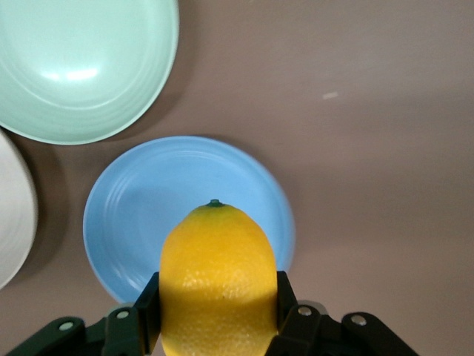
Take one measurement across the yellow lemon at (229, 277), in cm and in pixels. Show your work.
True span ≈ 5.5 cm
Edge pixels: (158, 279), (277, 277)
Span in the image = √((277 − 158)² + (279 − 277)²) = 119 px
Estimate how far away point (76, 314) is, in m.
0.318
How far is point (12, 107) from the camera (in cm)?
24.4
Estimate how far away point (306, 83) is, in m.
0.258
